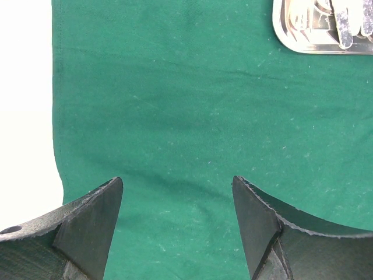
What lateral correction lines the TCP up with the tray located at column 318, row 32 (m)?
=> Taken left-right from the claw, the tray located at column 318, row 32 is located 0.131 meters right.
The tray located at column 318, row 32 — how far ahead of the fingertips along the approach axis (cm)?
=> The along-axis distance from the fingertips to the tray located at column 318, row 32 works out to 13.9 centimeters.
